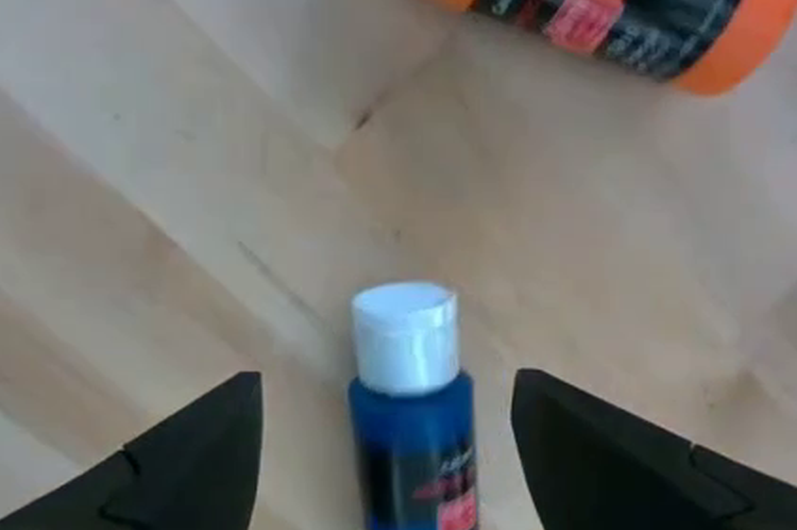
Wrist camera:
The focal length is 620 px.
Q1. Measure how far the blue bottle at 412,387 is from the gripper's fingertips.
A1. About 4.4 cm straight-line.

